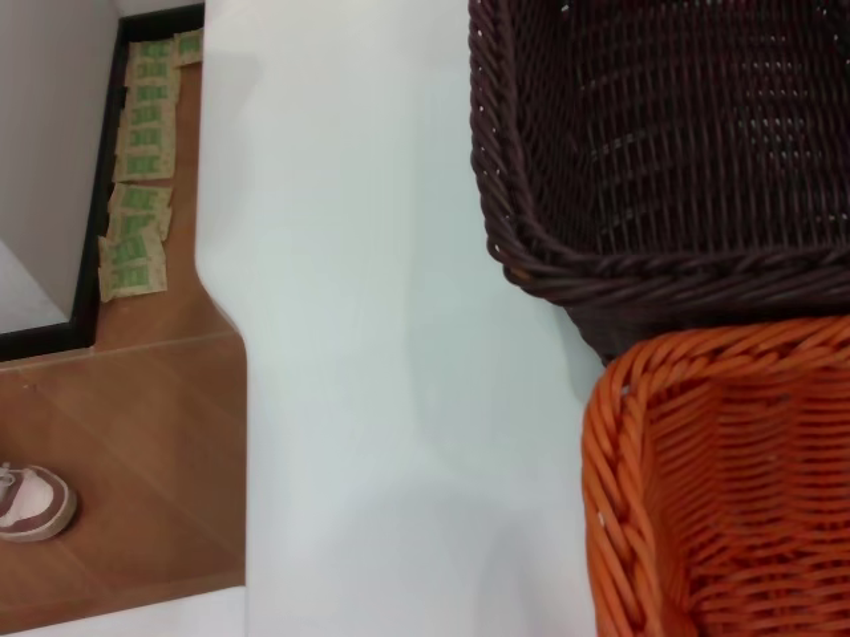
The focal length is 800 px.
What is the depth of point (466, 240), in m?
0.364
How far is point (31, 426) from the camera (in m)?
1.244
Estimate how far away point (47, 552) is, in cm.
113.1
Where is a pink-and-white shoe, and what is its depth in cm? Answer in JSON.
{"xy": [31, 503], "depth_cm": 113.8}
